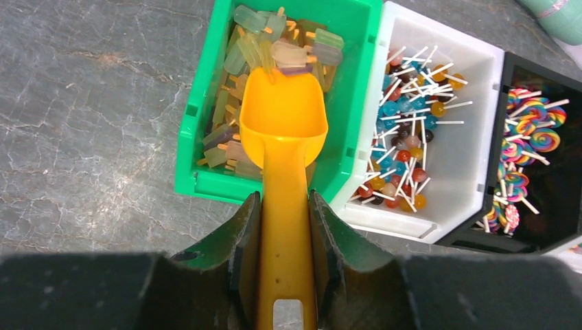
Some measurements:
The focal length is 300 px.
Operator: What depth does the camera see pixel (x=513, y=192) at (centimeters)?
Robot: 31.3cm
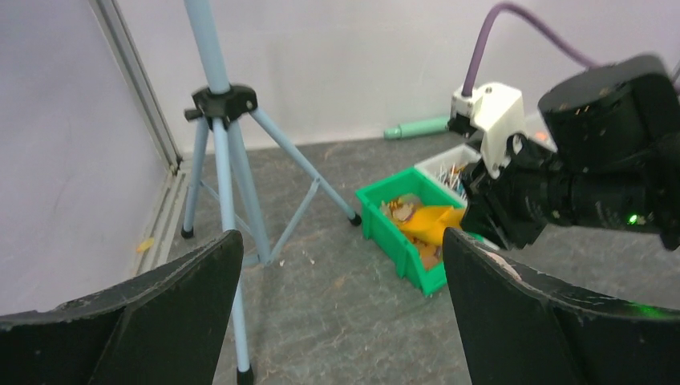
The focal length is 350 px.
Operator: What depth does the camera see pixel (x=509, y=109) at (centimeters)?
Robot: 29.3cm
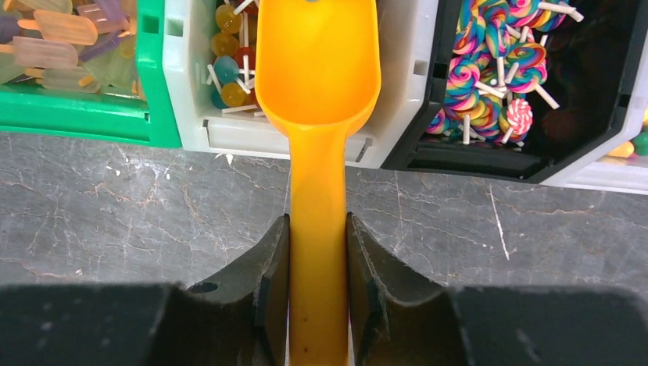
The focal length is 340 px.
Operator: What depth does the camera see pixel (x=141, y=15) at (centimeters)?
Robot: 13.8cm
